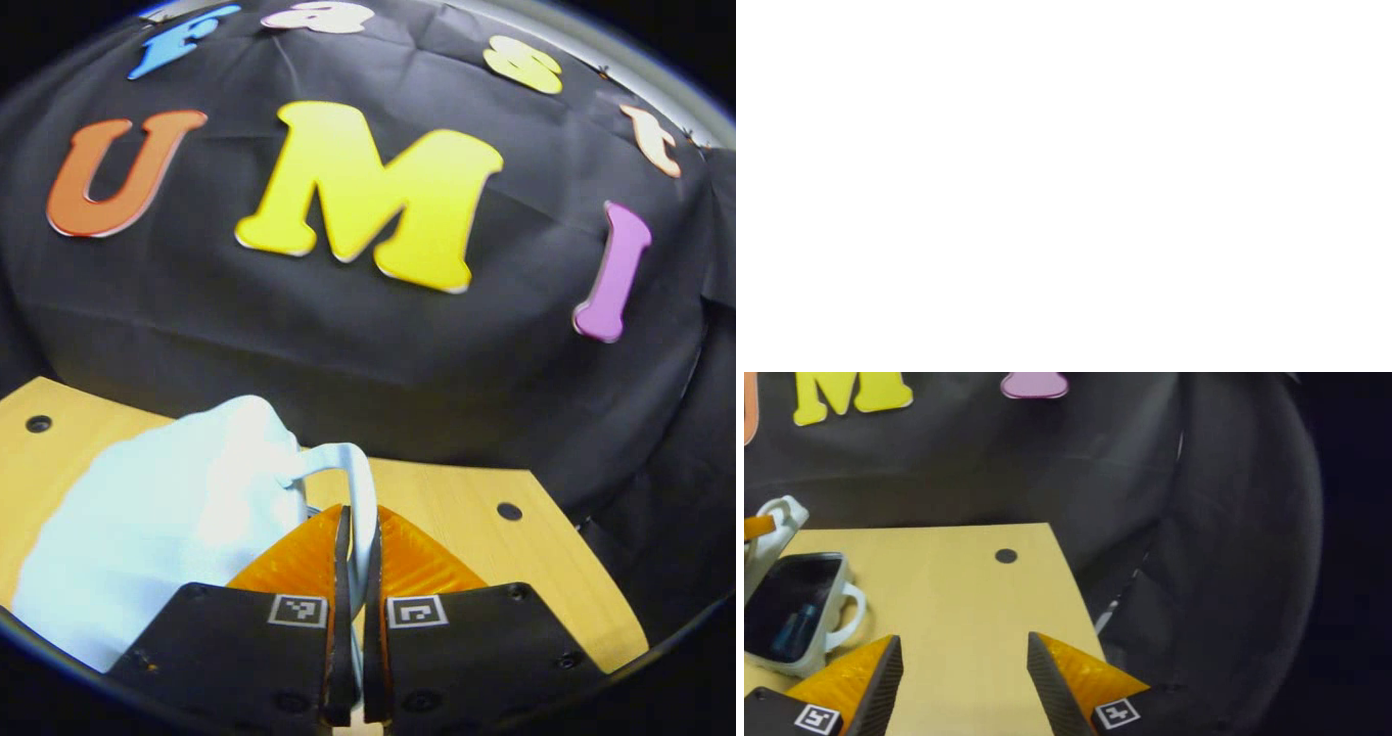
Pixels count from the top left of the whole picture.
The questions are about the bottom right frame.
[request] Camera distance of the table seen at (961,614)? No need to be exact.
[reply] Somewhere near 57 cm.
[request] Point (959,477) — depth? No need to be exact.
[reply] It's 76 cm away.
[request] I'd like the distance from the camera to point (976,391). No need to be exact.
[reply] Looks like 63 cm.
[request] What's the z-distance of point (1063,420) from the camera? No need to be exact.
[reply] 74 cm, roughly.
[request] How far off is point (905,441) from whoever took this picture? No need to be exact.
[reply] 65 cm from the camera.
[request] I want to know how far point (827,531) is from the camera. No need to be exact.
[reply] It's about 72 cm away.
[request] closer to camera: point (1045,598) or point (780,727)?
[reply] Pretty sure it's point (780,727).
